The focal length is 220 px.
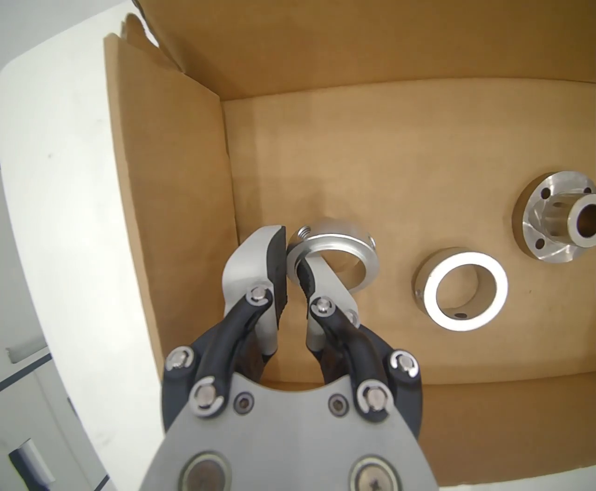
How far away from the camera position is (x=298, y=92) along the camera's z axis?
0.130m

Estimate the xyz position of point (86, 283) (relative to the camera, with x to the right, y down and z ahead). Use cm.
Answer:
(-17.2, 2.9, 17.9)

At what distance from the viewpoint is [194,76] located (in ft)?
0.379

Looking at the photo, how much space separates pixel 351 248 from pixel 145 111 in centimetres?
11.1

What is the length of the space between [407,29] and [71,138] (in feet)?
0.757

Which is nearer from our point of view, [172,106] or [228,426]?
[228,426]

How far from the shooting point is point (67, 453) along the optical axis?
38.6 cm

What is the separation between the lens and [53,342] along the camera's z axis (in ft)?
0.652

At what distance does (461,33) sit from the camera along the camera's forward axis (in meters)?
0.093

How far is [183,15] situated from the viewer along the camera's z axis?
8.6 cm

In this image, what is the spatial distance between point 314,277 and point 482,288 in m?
0.113

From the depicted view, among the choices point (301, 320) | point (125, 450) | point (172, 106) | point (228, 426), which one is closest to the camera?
point (228, 426)

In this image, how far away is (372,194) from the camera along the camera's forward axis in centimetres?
13.7

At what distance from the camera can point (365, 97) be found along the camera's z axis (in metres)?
0.127

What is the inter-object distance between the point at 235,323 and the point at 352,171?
0.110m

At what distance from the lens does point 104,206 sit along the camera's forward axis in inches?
6.47

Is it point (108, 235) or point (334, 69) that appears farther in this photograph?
point (108, 235)

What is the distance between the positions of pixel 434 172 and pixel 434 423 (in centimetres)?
15.4

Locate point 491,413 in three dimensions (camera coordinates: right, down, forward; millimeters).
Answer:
(128, 105, 128)

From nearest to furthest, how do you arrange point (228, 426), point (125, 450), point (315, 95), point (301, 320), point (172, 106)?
point (228, 426) < point (172, 106) < point (315, 95) < point (301, 320) < point (125, 450)

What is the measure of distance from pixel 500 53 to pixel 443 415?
0.690ft

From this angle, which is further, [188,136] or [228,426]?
[188,136]

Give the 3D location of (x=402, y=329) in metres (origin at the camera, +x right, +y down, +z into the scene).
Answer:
(0.077, 0.055, 0.150)
